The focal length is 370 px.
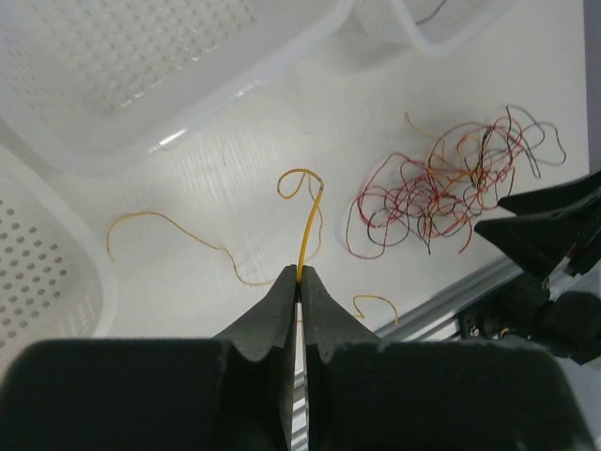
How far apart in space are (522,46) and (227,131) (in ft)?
1.512

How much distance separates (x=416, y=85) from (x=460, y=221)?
195 mm

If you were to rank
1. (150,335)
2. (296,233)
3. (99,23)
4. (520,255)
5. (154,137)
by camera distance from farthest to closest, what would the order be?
1. (296,233)
2. (150,335)
3. (520,255)
4. (99,23)
5. (154,137)

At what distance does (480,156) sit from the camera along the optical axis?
505 millimetres

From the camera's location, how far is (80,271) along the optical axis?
340 millimetres

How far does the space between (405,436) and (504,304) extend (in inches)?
25.54

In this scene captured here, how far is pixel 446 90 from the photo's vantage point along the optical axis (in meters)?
0.476

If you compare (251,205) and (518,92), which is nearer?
(251,205)

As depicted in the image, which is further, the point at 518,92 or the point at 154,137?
the point at 518,92

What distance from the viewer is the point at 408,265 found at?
1.622 ft

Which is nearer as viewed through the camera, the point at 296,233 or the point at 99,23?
the point at 99,23

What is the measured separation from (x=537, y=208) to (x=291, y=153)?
0.274 meters

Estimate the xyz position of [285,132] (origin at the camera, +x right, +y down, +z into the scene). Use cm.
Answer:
(-1.0, -11.1, 40.0)

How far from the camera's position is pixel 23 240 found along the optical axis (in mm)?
319

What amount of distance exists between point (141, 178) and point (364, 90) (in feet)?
0.882

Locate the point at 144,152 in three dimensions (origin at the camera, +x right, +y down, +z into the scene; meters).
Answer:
(-0.106, -0.058, 0.259)

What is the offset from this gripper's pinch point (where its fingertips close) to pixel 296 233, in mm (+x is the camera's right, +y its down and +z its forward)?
(3, -19, 274)

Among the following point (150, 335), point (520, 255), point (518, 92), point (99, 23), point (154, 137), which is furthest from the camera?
point (518, 92)

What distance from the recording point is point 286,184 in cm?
41.0

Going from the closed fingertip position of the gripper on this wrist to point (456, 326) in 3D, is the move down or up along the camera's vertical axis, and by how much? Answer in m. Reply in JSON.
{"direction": "down", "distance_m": 0.122}

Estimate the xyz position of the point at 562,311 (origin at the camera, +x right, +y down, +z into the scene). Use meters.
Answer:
(0.376, 0.107, 0.504)

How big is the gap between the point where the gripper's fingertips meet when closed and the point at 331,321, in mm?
63

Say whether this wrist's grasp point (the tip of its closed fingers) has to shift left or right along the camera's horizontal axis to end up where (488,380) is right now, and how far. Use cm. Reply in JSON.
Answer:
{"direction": "right", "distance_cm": 1.8}

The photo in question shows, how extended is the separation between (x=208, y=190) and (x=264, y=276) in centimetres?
11.5

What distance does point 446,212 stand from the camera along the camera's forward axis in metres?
0.500

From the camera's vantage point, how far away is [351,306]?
471 millimetres

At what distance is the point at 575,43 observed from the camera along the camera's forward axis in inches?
22.31
